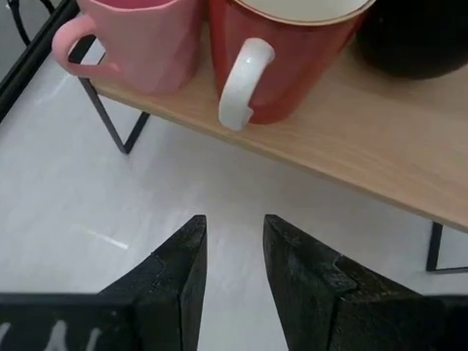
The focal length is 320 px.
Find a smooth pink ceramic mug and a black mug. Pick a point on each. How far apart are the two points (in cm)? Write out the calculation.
Smooth pink ceramic mug: pixel (145, 29), depth: about 19.0 cm
Black mug: pixel (423, 37), depth: about 21.4 cm
Difference across the image: about 18.6 cm
Depth difference = 21.4 - 19.0 = 2.4 cm
Straight-line distance = sqrt(difference across the image^2 + depth difference^2) = sqrt(18.6^2 + 2.4^2) = 18.8 cm
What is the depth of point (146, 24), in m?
0.19
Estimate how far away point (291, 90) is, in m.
0.22
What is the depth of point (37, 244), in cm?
38.1
